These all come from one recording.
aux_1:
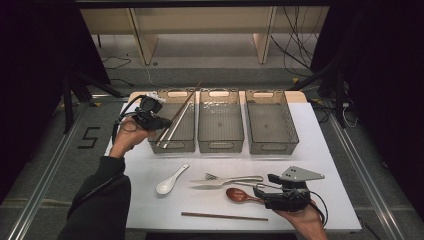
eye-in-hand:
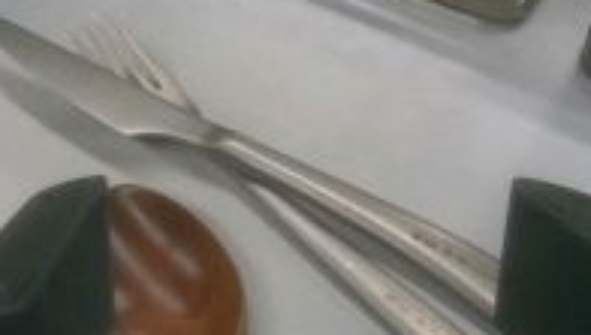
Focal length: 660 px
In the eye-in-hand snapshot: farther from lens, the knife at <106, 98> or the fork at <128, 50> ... fork
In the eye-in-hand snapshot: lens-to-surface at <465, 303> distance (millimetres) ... 188
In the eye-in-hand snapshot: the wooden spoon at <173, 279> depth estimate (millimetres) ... 186
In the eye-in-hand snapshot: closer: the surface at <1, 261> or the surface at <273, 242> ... surface at <1, 261>
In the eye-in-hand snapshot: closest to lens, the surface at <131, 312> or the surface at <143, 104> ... surface at <131, 312>
